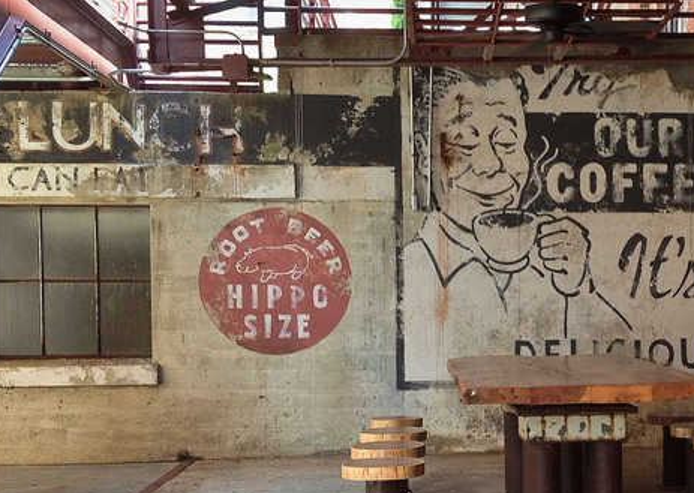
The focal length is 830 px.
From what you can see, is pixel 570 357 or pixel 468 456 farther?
pixel 468 456

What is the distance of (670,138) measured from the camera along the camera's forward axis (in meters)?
7.76

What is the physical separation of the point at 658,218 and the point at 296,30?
3.80m

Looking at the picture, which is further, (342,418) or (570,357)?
(342,418)

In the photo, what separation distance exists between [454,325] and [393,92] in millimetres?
2253

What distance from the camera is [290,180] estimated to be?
7701 mm

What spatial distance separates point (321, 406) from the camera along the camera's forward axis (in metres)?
7.64

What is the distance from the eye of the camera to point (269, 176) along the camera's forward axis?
7717 mm

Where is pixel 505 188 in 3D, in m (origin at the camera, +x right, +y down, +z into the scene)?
(1.49, -0.54, 7.74)

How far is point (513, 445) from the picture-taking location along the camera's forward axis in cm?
592

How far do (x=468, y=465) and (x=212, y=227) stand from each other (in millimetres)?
3165

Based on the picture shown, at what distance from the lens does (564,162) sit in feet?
25.4

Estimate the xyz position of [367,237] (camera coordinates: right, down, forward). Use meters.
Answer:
(0.20, -0.08, 7.73)

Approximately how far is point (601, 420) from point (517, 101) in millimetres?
3979

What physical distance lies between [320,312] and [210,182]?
1569 millimetres

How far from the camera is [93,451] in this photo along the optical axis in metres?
7.61

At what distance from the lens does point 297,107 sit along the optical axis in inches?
307

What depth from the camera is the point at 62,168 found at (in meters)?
7.69

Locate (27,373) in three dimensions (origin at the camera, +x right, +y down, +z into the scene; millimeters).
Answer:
(-2865, 1147, 7503)

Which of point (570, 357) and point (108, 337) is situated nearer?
point (570, 357)

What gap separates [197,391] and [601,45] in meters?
4.86
